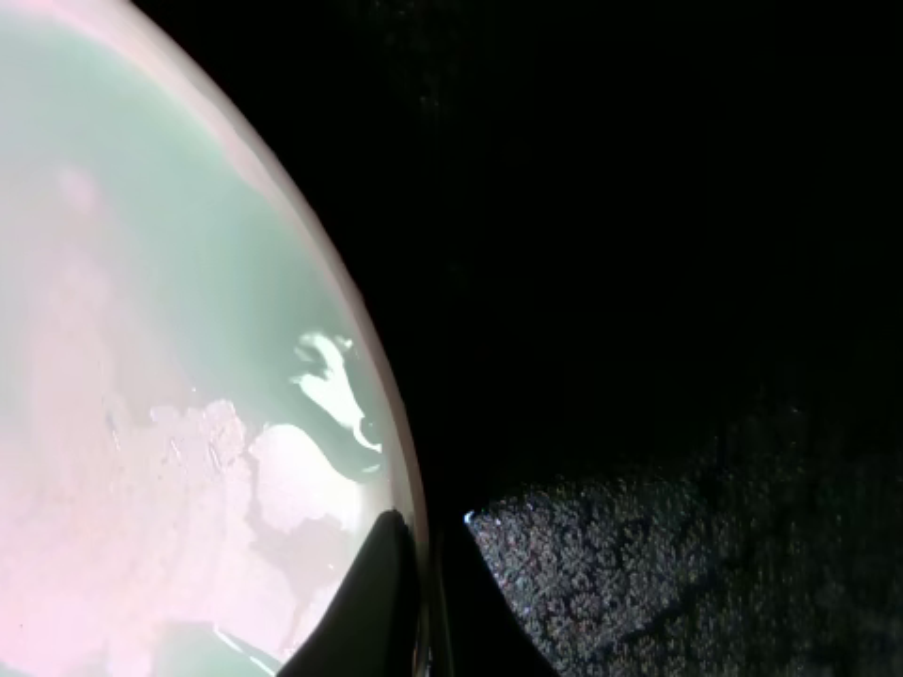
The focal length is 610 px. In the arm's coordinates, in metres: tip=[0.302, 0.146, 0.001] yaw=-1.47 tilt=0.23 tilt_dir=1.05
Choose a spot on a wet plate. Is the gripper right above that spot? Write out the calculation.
Wet plate: pixel (95, 339)
Going straight down, the gripper lands at: (419, 521)
Gap right in the picture ≈ -0.058 m
Gap up in the picture ≈ 0.029 m
Picture right, in the arm's axes = (cos(yaw), sin(yaw)) = (cos(-1.47), sin(-1.47)) = (0.101, -0.995)
Picture up, in the arm's axes = (-sin(yaw), cos(yaw)) = (0.995, 0.101)
Move = gap right × picture right + gap up × picture up = -0.058 × (0.101, -0.995) + 0.029 × (0.995, 0.101) = (0.023, 0.061) m
Target = tip + move = (0.302, 0.146) + (0.023, 0.061) = (0.325, 0.207) m
Distance to move = √(0.023² + 0.061²) = 0.065 m
Lined up (within 0.02 m)? 0.065 ≥ 0.02, so no
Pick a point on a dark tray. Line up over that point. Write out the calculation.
Dark tray: pixel (715, 283)
Going straight down, the gripper lands at: (419, 521)
Gap right in the picture ≈ 0.041 m
Gap up in the picture ≈ 0.043 m
Picture right, in the arm's axes = (cos(yaw), sin(yaw)) = (cos(-1.47), sin(-1.47)) = (0.101, -0.995)
Picture up, in the arm's axes = (-sin(yaw), cos(yaw)) = (0.995, 0.101)
Move = gap right × picture right + gap up × picture up = 0.041 × (0.101, -0.995) + 0.043 × (0.995, 0.101) = (0.047, -0.036) m
Target = tip + move = (0.302, 0.146) + (0.047, -0.036) = (0.349, 0.110) m
Distance to move = √(0.047² + (-0.036)²) = 0.059 m
Lined up before the move (within 0.02 m)? 0.059 ≥ 0.02, so no
